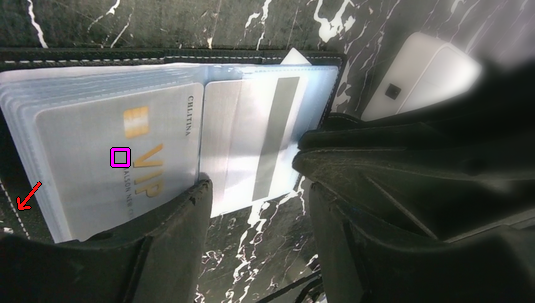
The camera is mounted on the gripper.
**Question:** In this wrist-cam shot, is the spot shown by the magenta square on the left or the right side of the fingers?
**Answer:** left

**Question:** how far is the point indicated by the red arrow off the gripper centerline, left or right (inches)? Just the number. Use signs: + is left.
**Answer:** 3.6

